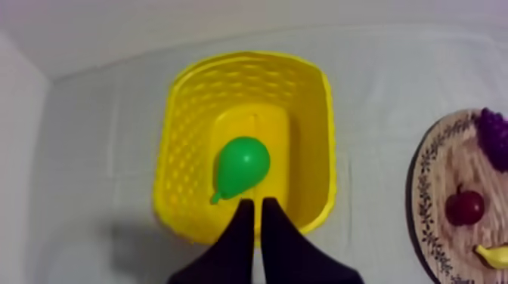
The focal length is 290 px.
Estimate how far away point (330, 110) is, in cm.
30.9
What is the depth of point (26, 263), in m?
0.39
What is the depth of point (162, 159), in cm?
31.9
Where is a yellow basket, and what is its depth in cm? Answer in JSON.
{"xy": [255, 94], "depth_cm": 43.1}
